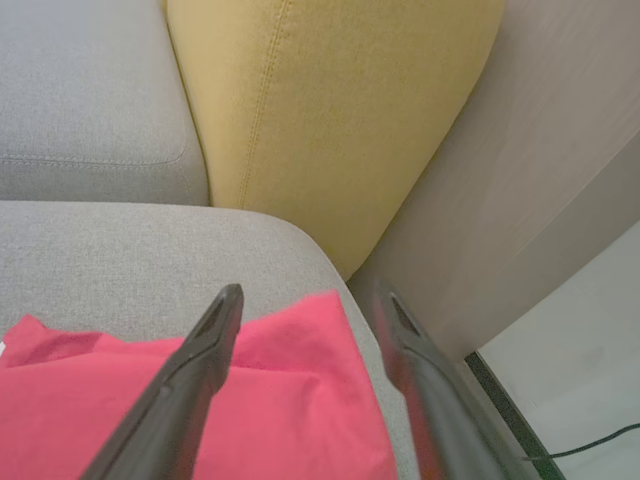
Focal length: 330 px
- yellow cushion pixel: (329,120)
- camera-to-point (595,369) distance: 0.537 m
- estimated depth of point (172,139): 0.465 m
